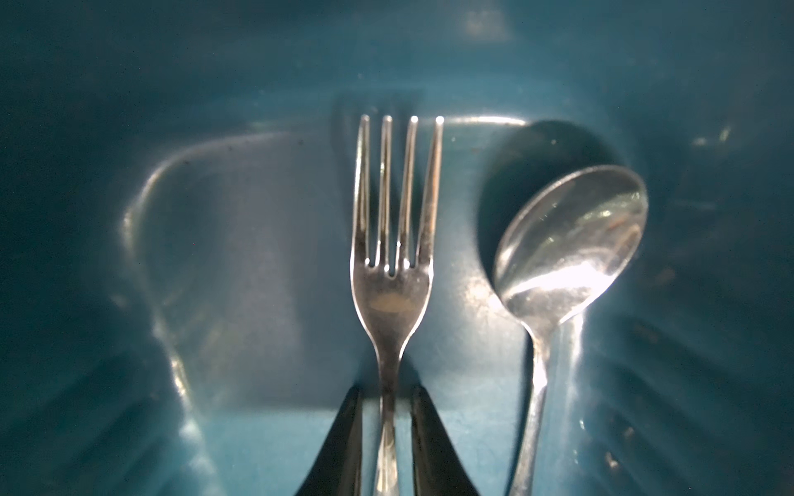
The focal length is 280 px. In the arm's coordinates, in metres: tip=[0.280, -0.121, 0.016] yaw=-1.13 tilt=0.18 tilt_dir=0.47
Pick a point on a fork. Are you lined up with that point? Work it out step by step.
Fork: pixel (393, 296)
Where the gripper would land: (388, 405)
Gap right in the picture ≈ 0.002 m
Gap up in the picture ≈ 0.039 m
Picture right, in the arm's axes = (cos(yaw), sin(yaw)) = (cos(-1.13), sin(-1.13)) = (0.427, -0.904)
Picture up, in the arm's axes = (-sin(yaw), cos(yaw)) = (0.904, 0.427)
Move = gap right × picture right + gap up × picture up = 0.002 × (0.427, -0.904) + 0.039 × (0.904, 0.427) = (0.036, 0.015) m
New position = tip + move = (0.280, -0.121) + (0.036, 0.015) = (0.316, -0.106) m
Length of the move = √(0.036² + 0.015²) = 0.039 m
Lined up (within 0.02 m)? 0.039 ≥ 0.02, so no
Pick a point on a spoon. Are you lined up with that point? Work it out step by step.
Spoon: pixel (571, 240)
Where the gripper would land: (388, 405)
Gap right in the picture ≈ 0.045 m
Gap up in the picture ≈ 0.056 m
Picture right, in the arm's axes = (cos(yaw), sin(yaw)) = (cos(-1.13), sin(-1.13)) = (0.427, -0.904)
Picture up, in the arm's axes = (-sin(yaw), cos(yaw)) = (0.904, 0.427)
Move = gap right × picture right + gap up × picture up = 0.045 × (0.427, -0.904) + 0.056 × (0.904, 0.427) = (0.070, -0.017) m
New position = tip + move = (0.280, -0.121) + (0.070, -0.017) = (0.350, -0.138) m
Length of the move = √(0.070² + (-0.017)²) = 0.072 m
Lined up (within 0.02 m)? 0.072 ≥ 0.02, so no
